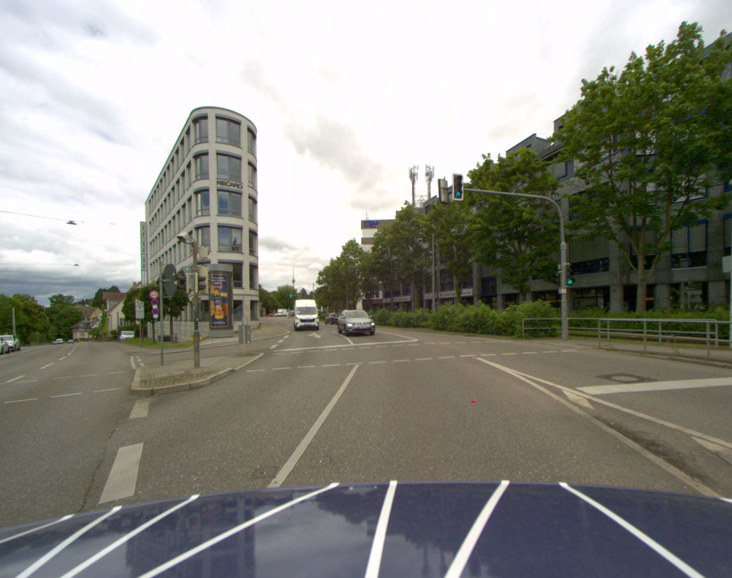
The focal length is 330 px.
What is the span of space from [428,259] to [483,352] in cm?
2843

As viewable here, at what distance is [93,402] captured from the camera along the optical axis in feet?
25.0

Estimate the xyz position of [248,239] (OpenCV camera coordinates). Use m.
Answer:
(-11.31, -4.75, 34.19)

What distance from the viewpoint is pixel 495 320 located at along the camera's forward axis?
55.1 feet

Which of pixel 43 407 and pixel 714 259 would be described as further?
pixel 714 259

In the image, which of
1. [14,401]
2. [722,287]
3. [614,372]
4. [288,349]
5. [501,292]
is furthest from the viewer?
[501,292]

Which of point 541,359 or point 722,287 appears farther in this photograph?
point 722,287

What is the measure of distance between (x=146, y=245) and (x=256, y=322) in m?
37.3

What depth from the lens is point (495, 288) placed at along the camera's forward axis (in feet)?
109

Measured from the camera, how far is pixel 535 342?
13.6 meters

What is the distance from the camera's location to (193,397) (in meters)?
7.39

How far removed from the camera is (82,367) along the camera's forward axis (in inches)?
625

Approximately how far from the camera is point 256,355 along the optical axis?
48.6 ft

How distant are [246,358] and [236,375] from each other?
4000 millimetres

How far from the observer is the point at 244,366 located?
1123cm

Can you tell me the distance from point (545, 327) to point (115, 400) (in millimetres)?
15383

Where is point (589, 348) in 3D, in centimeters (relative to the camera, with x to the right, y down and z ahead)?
(807, 214, 1110)

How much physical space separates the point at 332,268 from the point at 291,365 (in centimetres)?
5847

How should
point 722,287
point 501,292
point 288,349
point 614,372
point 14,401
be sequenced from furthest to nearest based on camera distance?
point 501,292
point 722,287
point 288,349
point 14,401
point 614,372

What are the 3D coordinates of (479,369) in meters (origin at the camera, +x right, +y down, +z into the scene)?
(3.00, 2.10, 8.24)

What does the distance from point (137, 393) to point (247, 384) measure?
2231 millimetres

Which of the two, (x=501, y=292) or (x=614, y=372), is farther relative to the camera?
(x=501, y=292)

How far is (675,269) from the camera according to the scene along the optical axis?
66.2ft
